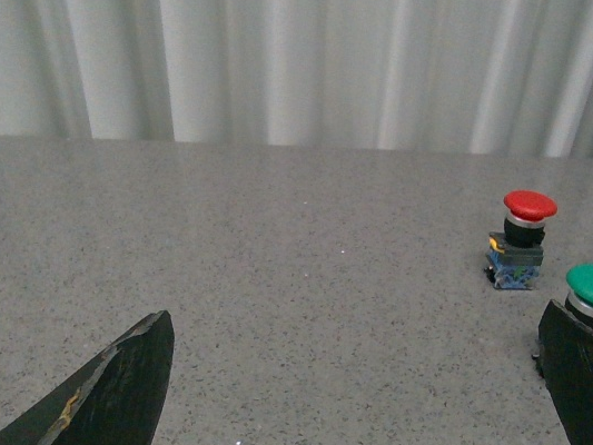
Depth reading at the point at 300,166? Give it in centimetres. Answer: 60.5 centimeters
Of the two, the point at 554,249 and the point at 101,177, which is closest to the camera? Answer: the point at 554,249
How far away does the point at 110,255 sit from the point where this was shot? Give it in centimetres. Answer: 40.3 centimeters
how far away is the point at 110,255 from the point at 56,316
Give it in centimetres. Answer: 8.4 centimeters
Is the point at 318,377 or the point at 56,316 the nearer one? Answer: the point at 318,377
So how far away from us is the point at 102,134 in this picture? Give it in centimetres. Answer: 67.4 centimeters
